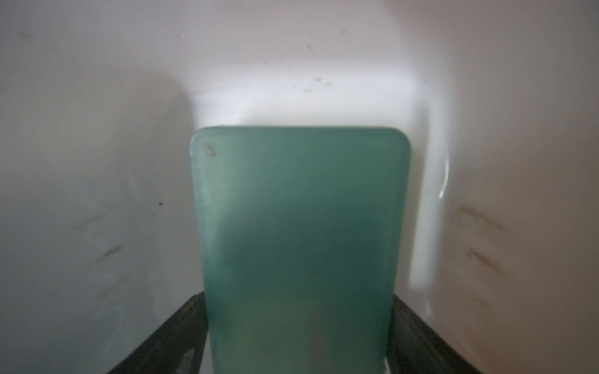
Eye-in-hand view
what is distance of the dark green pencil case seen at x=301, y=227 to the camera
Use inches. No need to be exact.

The camera is 3 inches from the dark green pencil case seen at x=301, y=227.

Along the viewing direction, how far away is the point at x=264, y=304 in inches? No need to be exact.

3 inches, roughly.

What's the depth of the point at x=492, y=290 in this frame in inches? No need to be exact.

It's 3 inches away.

